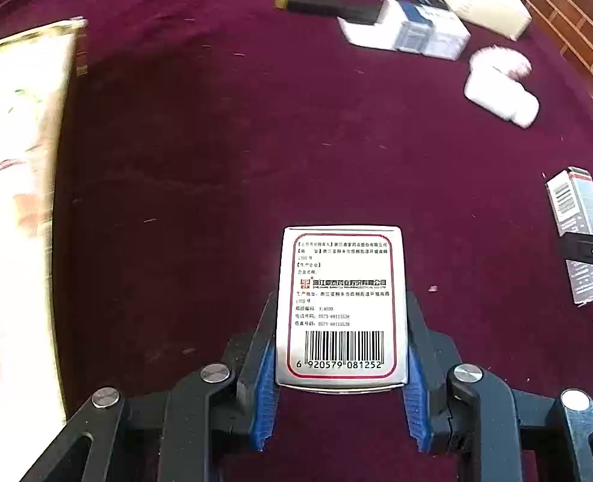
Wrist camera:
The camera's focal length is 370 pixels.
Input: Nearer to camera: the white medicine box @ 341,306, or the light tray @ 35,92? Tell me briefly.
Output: The nearer one is the white medicine box.
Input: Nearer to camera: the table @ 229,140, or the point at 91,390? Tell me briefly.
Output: The nearer one is the point at 91,390.
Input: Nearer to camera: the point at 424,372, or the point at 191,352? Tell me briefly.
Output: The nearer one is the point at 424,372.
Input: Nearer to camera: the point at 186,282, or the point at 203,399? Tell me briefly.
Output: The nearer one is the point at 203,399.
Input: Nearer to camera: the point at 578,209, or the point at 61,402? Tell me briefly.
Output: The nearer one is the point at 61,402.
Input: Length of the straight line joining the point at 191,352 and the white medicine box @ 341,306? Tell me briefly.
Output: roughly 10.3 cm
